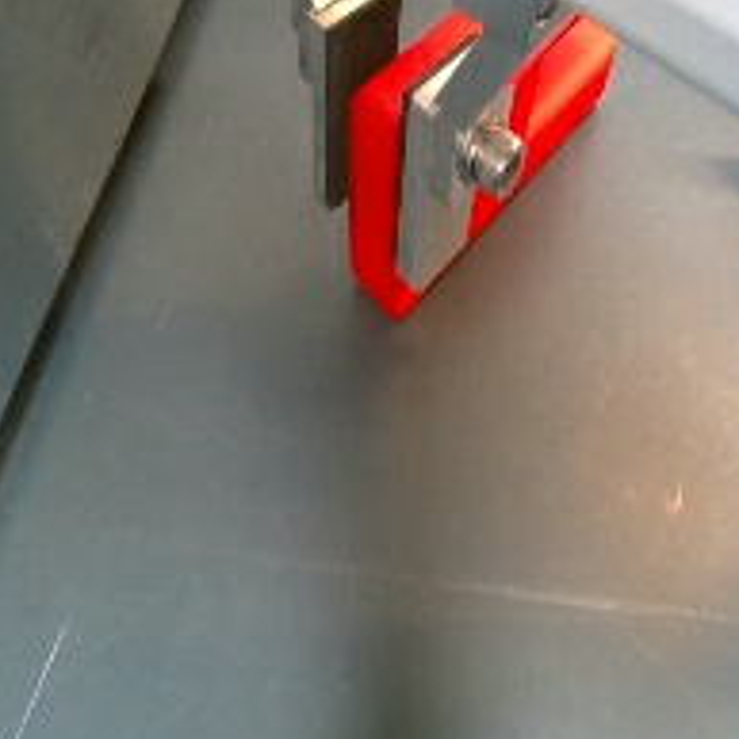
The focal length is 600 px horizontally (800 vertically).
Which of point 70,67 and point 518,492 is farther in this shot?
point 70,67

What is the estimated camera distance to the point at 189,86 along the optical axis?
213mm

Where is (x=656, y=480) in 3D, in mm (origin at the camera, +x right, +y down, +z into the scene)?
(68, 20, 144)

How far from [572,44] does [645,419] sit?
3.70 inches

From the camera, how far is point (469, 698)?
125 mm

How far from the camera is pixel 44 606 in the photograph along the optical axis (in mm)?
133

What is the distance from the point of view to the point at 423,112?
0.387 ft

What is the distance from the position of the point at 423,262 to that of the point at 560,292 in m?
0.05

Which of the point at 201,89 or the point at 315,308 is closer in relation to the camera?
the point at 315,308

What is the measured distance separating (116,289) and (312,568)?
0.287 ft

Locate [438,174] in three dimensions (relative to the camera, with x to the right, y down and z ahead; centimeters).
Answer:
(1.4, -2.9, 11.9)

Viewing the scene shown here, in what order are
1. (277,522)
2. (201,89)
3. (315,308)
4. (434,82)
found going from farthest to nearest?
(201,89)
(315,308)
(277,522)
(434,82)

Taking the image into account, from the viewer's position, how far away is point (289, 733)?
12.2cm

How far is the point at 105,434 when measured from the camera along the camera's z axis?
5.97 inches

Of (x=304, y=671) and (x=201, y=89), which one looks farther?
(x=201, y=89)

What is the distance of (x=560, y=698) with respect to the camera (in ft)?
0.41

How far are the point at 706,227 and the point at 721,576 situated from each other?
0.08m

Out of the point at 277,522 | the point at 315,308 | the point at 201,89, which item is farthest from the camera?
the point at 201,89

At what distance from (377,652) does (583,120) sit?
0.481 feet

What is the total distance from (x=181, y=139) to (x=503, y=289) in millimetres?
114

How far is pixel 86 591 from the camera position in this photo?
5.30 inches

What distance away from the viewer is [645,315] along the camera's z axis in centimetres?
16.5

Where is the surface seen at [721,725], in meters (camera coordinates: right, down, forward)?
(0.069, 0.053, 0.122)
